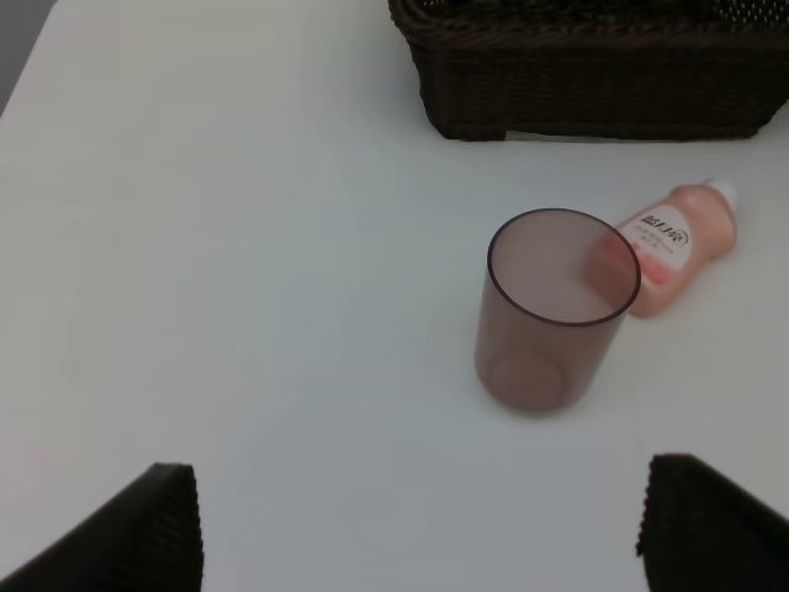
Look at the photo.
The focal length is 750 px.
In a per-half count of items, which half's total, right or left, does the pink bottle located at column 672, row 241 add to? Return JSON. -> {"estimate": "right"}
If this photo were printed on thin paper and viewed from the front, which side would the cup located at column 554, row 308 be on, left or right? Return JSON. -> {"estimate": "right"}
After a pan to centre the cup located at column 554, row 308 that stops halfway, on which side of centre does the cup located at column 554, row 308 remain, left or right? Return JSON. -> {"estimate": "right"}
